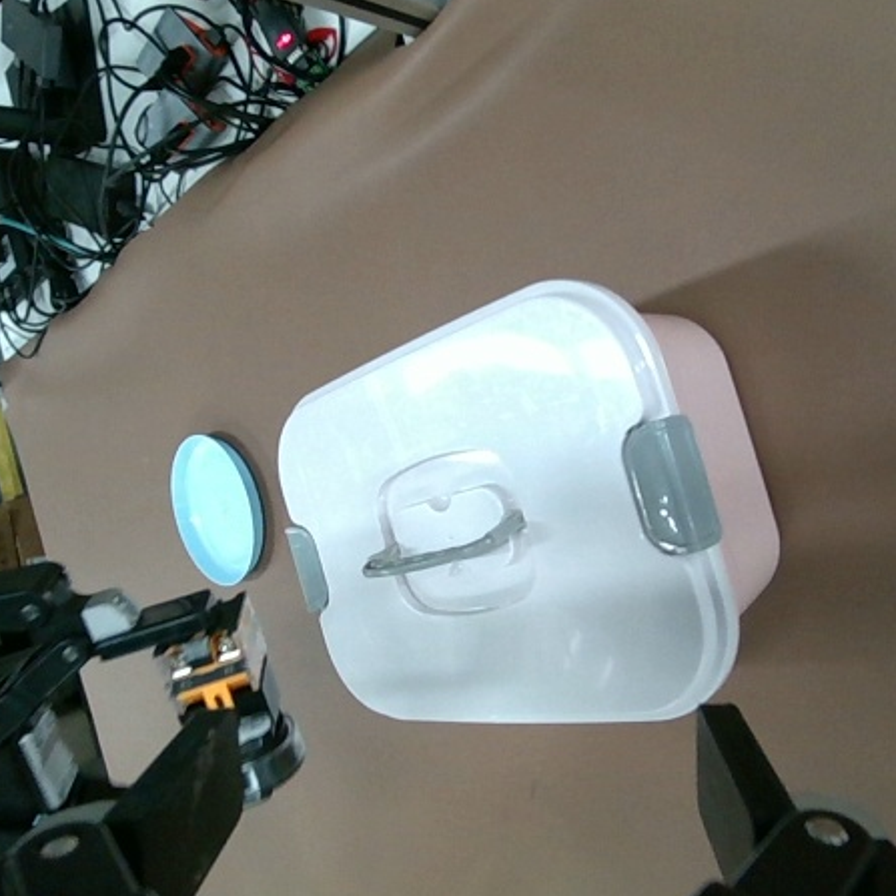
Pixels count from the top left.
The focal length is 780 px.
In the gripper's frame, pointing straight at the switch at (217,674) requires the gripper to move down.
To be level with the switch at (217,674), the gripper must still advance 95 mm.
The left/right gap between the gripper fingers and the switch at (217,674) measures 90 mm left.
